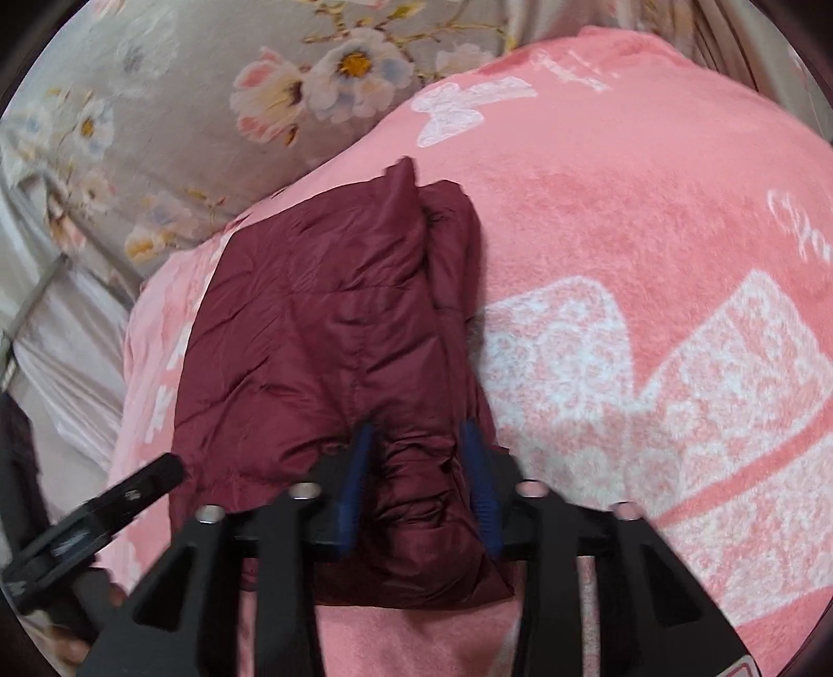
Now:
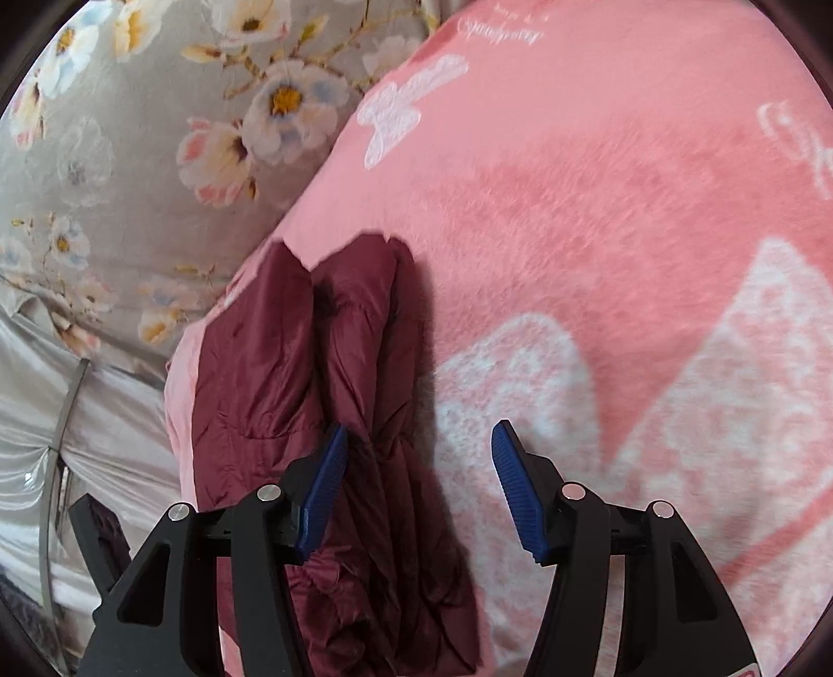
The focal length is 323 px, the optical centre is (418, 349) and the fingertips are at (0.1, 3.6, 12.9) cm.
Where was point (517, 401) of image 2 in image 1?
[567, 336]
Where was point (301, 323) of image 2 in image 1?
[417, 220]
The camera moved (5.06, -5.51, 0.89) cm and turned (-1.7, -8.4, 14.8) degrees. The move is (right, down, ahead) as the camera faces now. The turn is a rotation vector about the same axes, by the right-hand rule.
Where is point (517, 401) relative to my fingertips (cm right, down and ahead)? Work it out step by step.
Match in image 1: (567, 336)
Lens distortion: small
With the camera's turn undone = (567, 336) rotated by (1.7, 8.4, -14.8) degrees = (619, 278)
Disparity in y = 278 − 401 = -123 px
Pixels from centre = 278 − 349 = -71 px
Depth = (focal length × move down − pixels from centre × move ahead) ÷ disparity = (323 × (-5.51) − (-71) × 0.89) ÷ (-123) = (-1779.73 − (-63.19)) ÷ (-123) = -1716.54 ÷ (-123) = 14.0 cm
Right of the camera ≈ 4.5 cm
Down from the camera ≈ 2.4 cm
From the fingertips = (right, down, depth) − fingertips = (4.5, 2.4, 14.0) − (0.1, 3.6, 12.9) = (4.4, -1.2, 1.1) cm
Between the fingers? maybe
